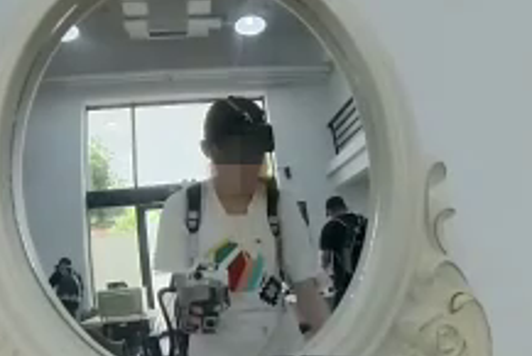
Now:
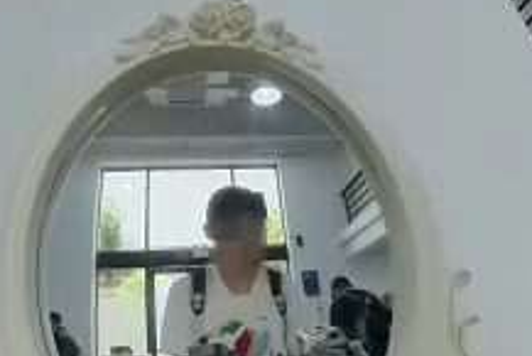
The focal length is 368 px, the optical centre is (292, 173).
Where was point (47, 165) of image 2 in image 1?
[17, 66]
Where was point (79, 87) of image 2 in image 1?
out of view
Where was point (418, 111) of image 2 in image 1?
[397, 11]
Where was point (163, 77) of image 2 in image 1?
out of view
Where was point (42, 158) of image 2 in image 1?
[12, 60]
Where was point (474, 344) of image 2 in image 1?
[452, 239]
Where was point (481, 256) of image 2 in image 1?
[460, 154]
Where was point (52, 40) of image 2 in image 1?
out of view
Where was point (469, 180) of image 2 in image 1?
[449, 80]
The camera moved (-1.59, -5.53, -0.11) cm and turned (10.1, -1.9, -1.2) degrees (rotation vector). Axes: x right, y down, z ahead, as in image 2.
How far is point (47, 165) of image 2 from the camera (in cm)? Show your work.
Match in image 1: (17, 66)
Lens distortion: too large to triangulate
Depth by eye: about 39.9 cm
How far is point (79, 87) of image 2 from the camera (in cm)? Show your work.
Match in image 1: out of view, so can't triangulate
Depth by eye: about 44.8 cm
